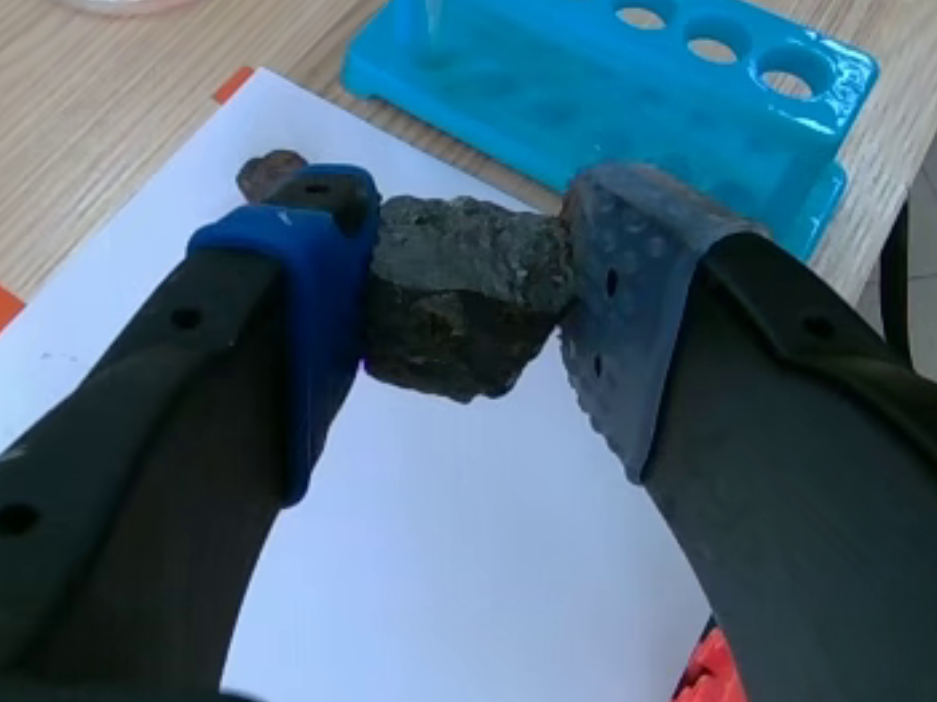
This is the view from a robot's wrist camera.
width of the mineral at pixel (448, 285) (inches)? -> about 1.0 in
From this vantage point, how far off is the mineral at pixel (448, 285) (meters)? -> about 0.134 m
